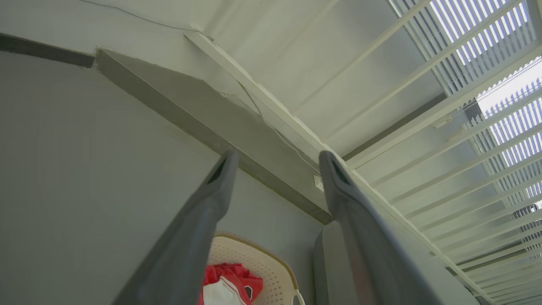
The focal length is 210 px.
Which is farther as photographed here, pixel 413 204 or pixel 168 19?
pixel 413 204

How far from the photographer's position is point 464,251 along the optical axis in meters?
1.30

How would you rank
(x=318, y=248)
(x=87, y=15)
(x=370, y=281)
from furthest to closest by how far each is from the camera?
1. (x=318, y=248)
2. (x=87, y=15)
3. (x=370, y=281)

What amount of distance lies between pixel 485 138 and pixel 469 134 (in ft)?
0.37

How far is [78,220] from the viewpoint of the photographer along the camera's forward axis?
0.38 metres

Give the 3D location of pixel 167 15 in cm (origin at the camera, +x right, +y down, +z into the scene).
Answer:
(-28.6, -36.4, 56.6)

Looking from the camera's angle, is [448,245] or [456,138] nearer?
[456,138]

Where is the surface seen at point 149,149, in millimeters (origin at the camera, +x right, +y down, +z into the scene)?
(-337, 12, 577)

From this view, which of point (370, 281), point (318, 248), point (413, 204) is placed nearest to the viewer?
point (370, 281)

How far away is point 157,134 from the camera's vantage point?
626 millimetres

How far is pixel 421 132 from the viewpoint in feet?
3.07

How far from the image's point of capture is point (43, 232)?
33.5cm

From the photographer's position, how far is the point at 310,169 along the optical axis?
1069 mm

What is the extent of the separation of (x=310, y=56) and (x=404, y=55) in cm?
38.4

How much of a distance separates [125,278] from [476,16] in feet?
3.88

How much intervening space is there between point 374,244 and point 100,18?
2.339 feet

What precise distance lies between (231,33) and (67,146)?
0.57m

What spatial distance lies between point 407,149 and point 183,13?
42.75 inches

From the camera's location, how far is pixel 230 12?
24.65 inches

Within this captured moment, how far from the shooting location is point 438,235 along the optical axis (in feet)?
4.02

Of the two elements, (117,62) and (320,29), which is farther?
(320,29)

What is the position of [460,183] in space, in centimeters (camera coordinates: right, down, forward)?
(96.2, 19.2, 100.2)

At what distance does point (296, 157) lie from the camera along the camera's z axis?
3.404 feet
